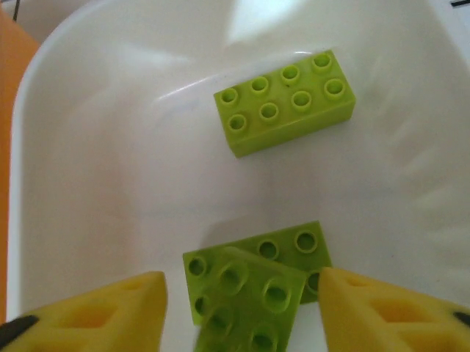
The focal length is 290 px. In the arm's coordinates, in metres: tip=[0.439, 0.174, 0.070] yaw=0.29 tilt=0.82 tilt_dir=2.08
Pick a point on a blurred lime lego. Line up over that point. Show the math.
Blurred lime lego: at (246, 312)
Where the gripper would land: (251, 284)
Gap right in the picture ≈ -0.002 m
Gap up in the picture ≈ -0.010 m
Picture right, in the arm's axes = (cos(yaw), sin(yaw)) = (cos(0.29), sin(0.29)) = (0.958, 0.286)
Picture up, in the arm's axes = (-sin(yaw), cos(yaw)) = (-0.286, 0.958)
Move = gap right × picture right + gap up × picture up = -0.002 × (0.958, 0.286) + (-0.010) × (-0.286, 0.958) = (0.001, -0.010) m
Goal = tip + move = (0.439, 0.174) + (0.001, -0.010) = (0.440, 0.164) m
Distance to move = √(0.001² + (-0.010)²) = 0.010 m
Lined up to begin with (within 0.02 m)? 0.010 < 0.02, so yes
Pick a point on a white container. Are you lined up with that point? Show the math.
White container: at (89, 169)
Where the gripper would land: (251, 284)
Gap right in the picture ≈ -0.081 m
Gap up in the picture ≈ 0.056 m
Picture right, in the arm's axes = (cos(yaw), sin(yaw)) = (cos(0.29), sin(0.29)) = (0.958, 0.286)
Picture up, in the arm's axes = (-sin(yaw), cos(yaw)) = (-0.286, 0.958)
Move = gap right × picture right + gap up × picture up = -0.081 × (0.958, 0.286) + 0.056 × (-0.286, 0.958) = (-0.094, 0.030) m
Goal = tip + move = (0.439, 0.174) + (-0.094, 0.030) = (0.345, 0.204) m
Distance to move = √((-0.094)² + 0.030²) = 0.099 m
Lined up (within 0.02 m)? 0.099 ≥ 0.02, so no
